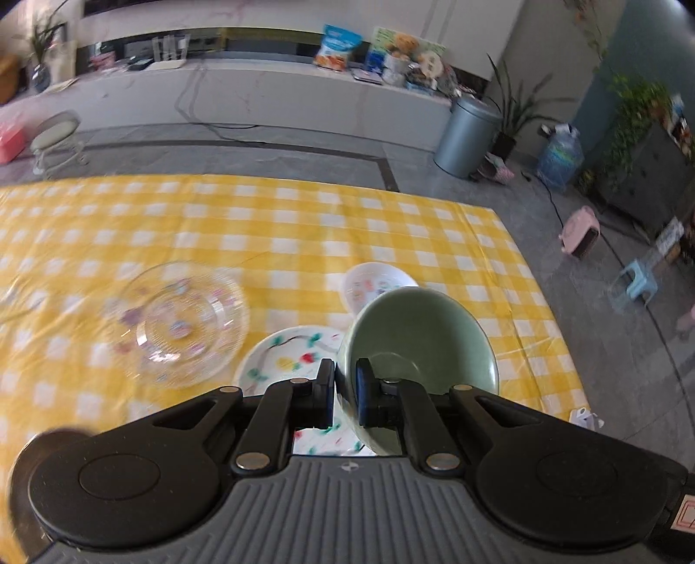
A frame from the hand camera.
Please report the distance between the lens and the round pale green pottery bowl at (419, 336). Answer in meters. Use a full sentence.
Answer:
In camera coordinates, the round pale green pottery bowl at (419, 336) has a depth of 0.20 m.
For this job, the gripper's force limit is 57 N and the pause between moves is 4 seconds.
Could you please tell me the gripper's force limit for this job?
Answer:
The gripper's force limit is 57 N.
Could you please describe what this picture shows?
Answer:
A black two-fingered gripper is at a pale green bowl above a table with a yellow checked cloth, with several plates and dishes nearby.
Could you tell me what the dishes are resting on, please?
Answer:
They are on a table covered with a yellow and white checked cloth.
distance camera pixel (526, 57)
Answer in meters. Tell me briefly.
Answer:
The range from the camera to pixel (526, 57) is 1.34 m.
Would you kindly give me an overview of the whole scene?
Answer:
In the foreground, a black gripper is at a pale green bowl over a table with a checked cloth, where there are also a clear patterned plate, a white plate with colourful decorations and a smaller white dish. Behind the table is a grey tiled floor with a grey bin, a potted plant and a large water bottle. A long white ledge at the back holds a blue bag and various other items.
